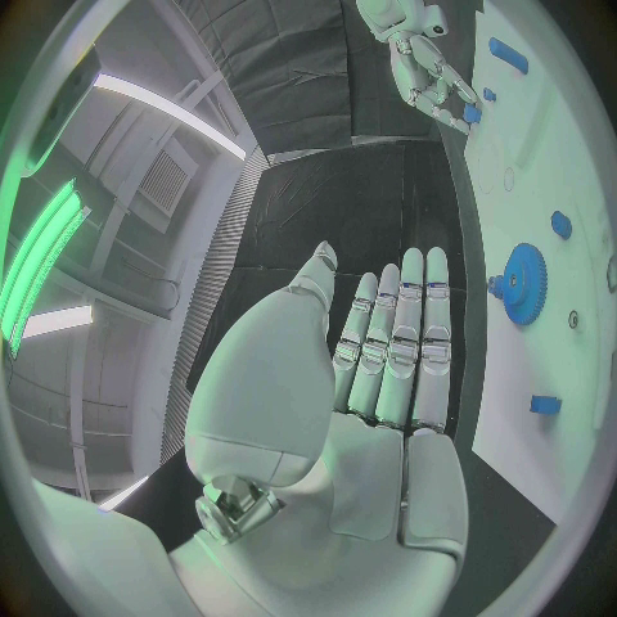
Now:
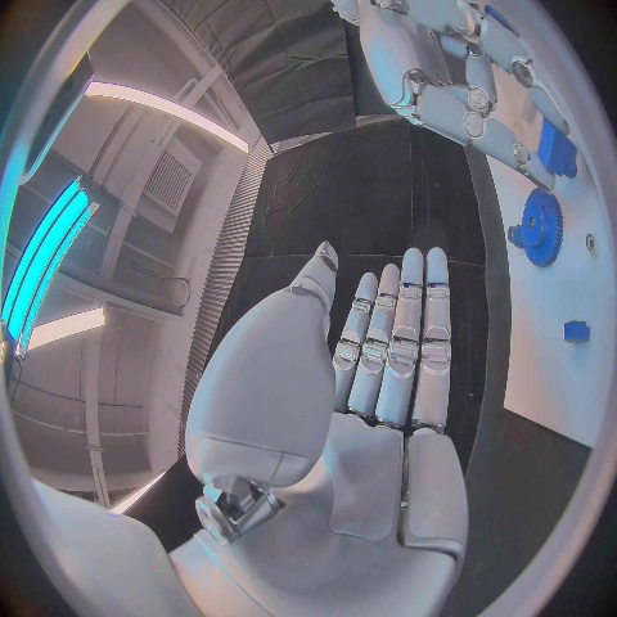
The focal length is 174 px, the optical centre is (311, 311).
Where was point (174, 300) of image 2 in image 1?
[162, 302]
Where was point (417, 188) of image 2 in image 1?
[407, 211]
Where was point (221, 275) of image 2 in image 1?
[211, 282]
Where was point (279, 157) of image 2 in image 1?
[275, 169]
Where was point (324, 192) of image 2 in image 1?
[316, 208]
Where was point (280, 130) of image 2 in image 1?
[277, 142]
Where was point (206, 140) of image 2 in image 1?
[204, 144]
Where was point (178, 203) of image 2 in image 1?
[172, 204]
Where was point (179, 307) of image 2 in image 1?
[167, 310]
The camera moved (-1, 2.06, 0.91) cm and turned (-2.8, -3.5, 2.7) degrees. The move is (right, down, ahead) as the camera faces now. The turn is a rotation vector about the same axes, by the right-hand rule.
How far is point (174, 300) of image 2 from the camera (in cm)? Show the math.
Match in image 1: (162, 302)
Lens distortion: too large to triangulate
Estimated depth ≈ 150.6 cm
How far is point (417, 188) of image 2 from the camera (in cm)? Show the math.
Match in image 1: (407, 211)
Lens distortion: too large to triangulate
Estimated depth ≈ 62.1 cm
